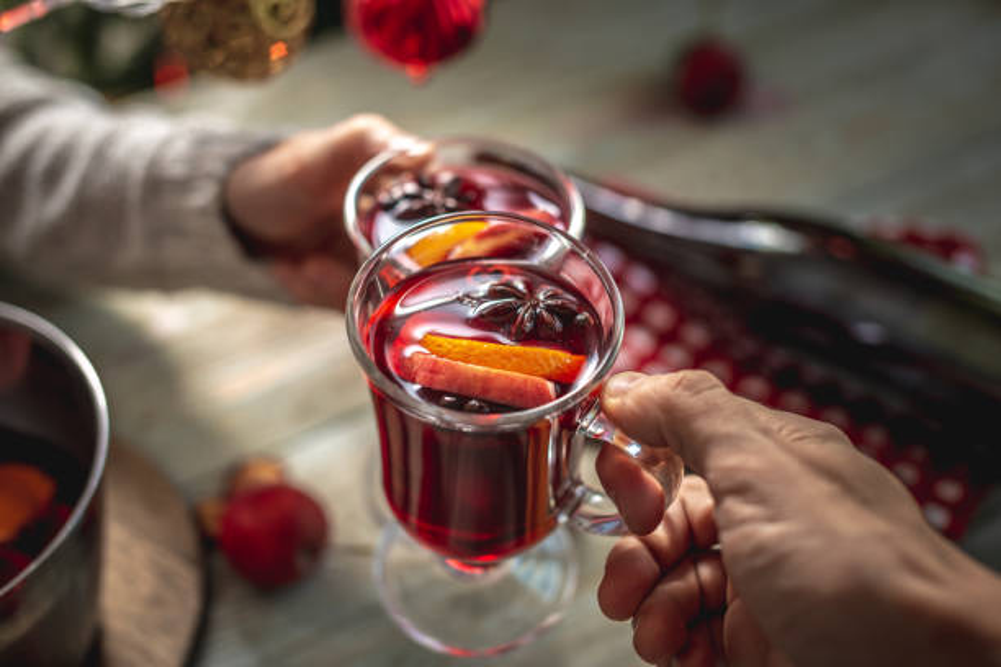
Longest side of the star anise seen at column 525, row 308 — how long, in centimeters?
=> 3.6cm
